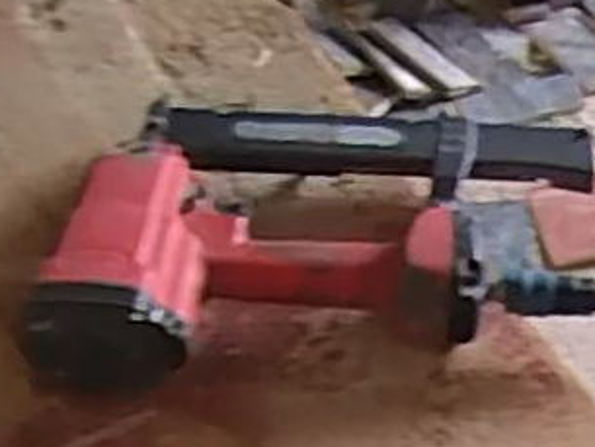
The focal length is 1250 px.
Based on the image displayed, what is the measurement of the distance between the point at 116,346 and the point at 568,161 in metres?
0.314

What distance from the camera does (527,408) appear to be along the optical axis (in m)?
0.707

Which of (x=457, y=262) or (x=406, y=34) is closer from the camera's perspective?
(x=457, y=262)

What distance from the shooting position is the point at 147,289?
0.696 m

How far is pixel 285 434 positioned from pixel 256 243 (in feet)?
0.379

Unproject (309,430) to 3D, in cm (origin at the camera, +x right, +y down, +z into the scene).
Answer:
(0.7, 11.7, 70.8)

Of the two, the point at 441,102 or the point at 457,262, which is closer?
the point at 457,262

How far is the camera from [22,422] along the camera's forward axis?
0.724 meters

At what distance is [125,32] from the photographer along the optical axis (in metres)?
0.965

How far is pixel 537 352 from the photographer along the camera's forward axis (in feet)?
2.407

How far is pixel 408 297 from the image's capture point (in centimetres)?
70.3

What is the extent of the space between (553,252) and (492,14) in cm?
55.8

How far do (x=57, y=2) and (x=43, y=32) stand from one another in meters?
0.030

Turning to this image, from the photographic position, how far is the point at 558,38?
2017 mm

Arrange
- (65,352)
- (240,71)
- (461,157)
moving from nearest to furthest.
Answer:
1. (65,352)
2. (461,157)
3. (240,71)

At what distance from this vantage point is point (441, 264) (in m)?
0.707

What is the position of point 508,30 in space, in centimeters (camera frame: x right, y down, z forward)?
(34.0, -31.2, 201.4)

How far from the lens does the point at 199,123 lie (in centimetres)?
82.0

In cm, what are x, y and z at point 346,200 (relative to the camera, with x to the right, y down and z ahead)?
(3.2, -1.5, 82.6)

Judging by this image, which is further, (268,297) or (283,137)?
(283,137)

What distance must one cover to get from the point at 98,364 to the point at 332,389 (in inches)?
5.32

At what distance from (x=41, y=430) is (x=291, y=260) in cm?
17.3

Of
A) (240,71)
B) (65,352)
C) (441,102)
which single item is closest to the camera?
(65,352)
